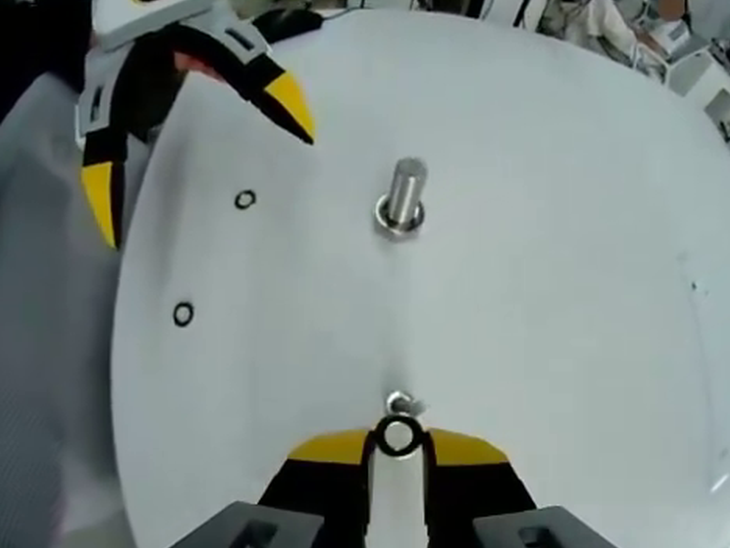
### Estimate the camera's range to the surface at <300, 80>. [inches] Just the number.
12.1

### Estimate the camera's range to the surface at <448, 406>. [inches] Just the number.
7.7

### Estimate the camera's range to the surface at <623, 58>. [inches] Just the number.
44.0

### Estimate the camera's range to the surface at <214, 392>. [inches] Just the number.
7.6

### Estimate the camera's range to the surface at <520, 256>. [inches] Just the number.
9.3

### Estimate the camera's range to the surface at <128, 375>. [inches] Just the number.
7.5

